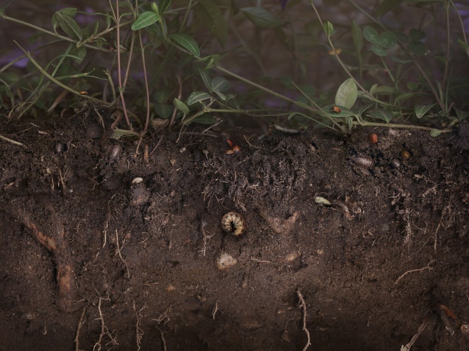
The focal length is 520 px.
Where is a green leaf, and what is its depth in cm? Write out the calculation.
Location: (262, 17)
Opposite edges: (240, 9), (282, 25)
Apparent span = sqrt((282 - 240)**2 + (25 - 9)**2) = 45 px
Actual span ~ 3.0 cm
Distance from the camera = focal length * actual span / apparent span = 520 * 3.0 / 45 = 34.7 cm
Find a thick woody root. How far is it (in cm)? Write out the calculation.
Location: (57, 258)
Opposite edges: (22, 210), (71, 308)
Apparent span = sqrt((71 - 22)**2 + (308 - 210)**2) = 110 px
Actual span ~ 6.5 cm
Distance from the camera = focal length * actual span / apparent span = 520 * 6.5 / 110 = 30.7 cm
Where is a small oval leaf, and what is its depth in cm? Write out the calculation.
Location: (186, 43)
Opposite edges: (171, 34), (200, 52)
Apparent span = sqrt((200 - 171)**2 + (52 - 34)**2) = 34 px
Actual span ~ 1.9 cm
Distance from the camera = focal length * actual span / apparent span = 520 * 1.9 / 34 = 29.1 cm
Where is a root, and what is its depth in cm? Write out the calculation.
Location: (120, 254)
Opposite edges: (115, 229), (129, 279)
Apparent span = sqrt((129 - 115)**2 + (279 - 229)**2) = 52 px
Actual span ~ 3.0 cm
Distance from the camera = focal length * actual span / apparent span = 520 * 3.0 / 52 = 30.0 cm
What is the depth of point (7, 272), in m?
0.313
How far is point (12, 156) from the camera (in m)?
0.302
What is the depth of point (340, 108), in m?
0.289
